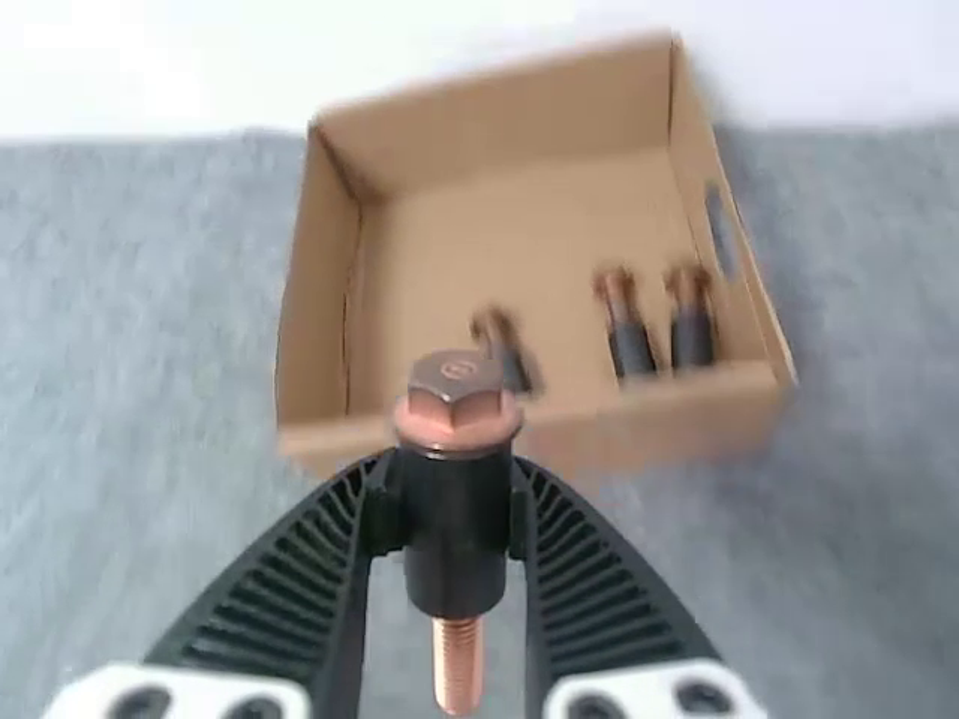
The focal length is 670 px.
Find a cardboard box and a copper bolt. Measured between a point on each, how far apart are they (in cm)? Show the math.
Cardboard box: pixel (457, 195), depth: about 39.2 cm
Copper bolt: pixel (615, 283), depth: about 32.4 cm
Offset across the image: about 9.9 cm
Depth offset = 39.2 - 32.4 = 6.8 cm
Distance = sqrt(offset across the image^2 + depth offset^2) = sqrt(9.9^2 + 6.8^2) = 12.0 cm
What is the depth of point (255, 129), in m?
0.465
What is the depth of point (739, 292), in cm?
27.6
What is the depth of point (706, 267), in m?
0.324
